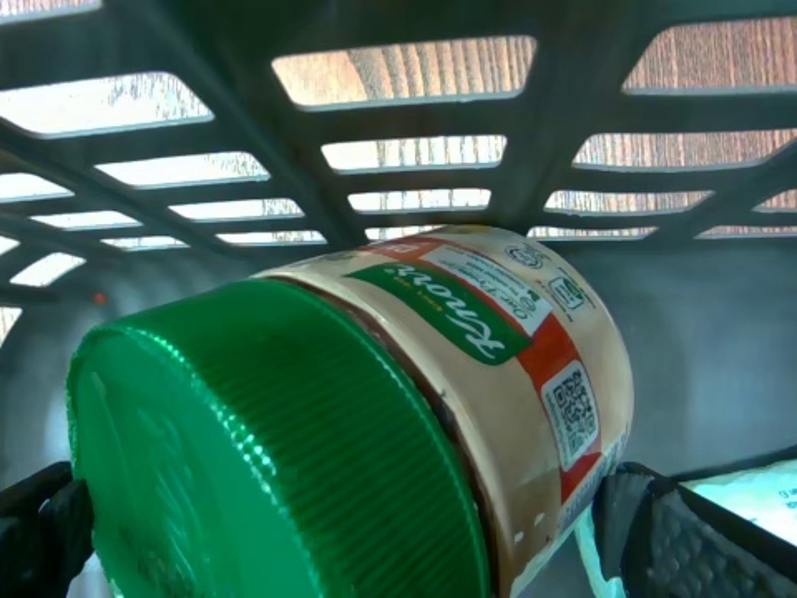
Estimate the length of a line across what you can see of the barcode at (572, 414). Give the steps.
Actual size ≈ 1.4 cm
Endpoints: (561, 371), (583, 453)
Size in pixels = √((583 − 561)² + (453 − 371)²) = 85 px
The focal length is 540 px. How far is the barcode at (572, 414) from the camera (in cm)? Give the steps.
Depth = focal length × actual size ÷ size in pixels = 540 × 1.4 ÷ 85 = 8.9 cm
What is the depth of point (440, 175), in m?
0.086
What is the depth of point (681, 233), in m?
0.112
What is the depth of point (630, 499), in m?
0.088
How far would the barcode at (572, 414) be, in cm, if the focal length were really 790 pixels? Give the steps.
Depth = focal length × actual size ÷ size in pixels = 790 × 1.4 ÷ 85 = 13.0 cm
